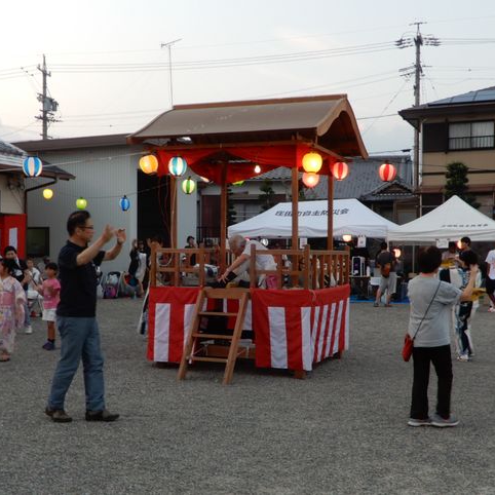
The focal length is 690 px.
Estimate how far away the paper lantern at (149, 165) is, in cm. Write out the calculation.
Edges: (149, 154), (149, 174)
Physical size ≈ 28.8 cm
Size in pixels = 174 - 154 = 20 px
Depth = focal length · physical size / size in pixels = 690 · 28.8 / 20 = 993.6 cm
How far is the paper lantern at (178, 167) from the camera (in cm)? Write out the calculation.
Edges: (177, 156), (177, 177)
Physical size ≈ 27.2 cm
Size in pixels = 177 - 156 = 21 px
Depth = focal length · physical size / size in pixels = 690 · 27.2 / 21 = 893.7 cm
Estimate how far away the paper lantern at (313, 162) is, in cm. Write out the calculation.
Edges: (311, 151), (311, 173)
Physical size ≈ 27.5 cm
Size in pixels = 173 - 151 = 22 px
Depth = focal length · physical size / size in pixels = 690 · 27.5 / 22 = 862.5 cm
